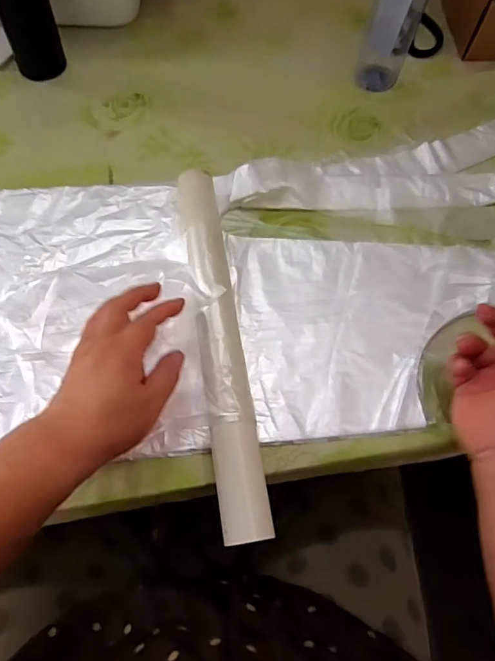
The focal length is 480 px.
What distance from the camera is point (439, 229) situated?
1.730ft

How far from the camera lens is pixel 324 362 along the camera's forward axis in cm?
46.0

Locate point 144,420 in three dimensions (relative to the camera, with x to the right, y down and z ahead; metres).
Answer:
(-0.079, 0.068, 0.363)

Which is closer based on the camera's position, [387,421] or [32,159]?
[387,421]

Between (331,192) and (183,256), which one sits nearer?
(183,256)

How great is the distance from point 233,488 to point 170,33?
614mm

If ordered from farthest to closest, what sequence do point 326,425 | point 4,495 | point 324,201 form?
point 324,201 > point 326,425 > point 4,495

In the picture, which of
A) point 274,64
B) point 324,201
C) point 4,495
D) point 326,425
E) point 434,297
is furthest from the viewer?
point 274,64

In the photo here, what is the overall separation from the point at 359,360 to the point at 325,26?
49.0cm

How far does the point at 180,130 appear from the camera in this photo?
57.9cm

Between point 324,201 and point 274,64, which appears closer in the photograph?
point 324,201

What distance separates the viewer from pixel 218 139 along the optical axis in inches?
22.55

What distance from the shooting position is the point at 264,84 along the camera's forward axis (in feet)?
2.021

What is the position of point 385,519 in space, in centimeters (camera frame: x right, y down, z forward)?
(14.4, 19.8, 52.3)

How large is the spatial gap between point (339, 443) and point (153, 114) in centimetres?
45.1

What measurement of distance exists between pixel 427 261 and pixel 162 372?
29.8 cm

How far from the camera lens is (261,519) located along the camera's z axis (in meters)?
0.373

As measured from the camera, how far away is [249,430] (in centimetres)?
39.9

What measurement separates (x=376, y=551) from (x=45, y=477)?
339 millimetres

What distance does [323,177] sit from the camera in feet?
1.808

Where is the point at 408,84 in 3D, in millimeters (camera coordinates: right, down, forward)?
(210, -321, 625)

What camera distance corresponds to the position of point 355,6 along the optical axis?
2.163ft

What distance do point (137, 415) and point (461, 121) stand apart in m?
0.530
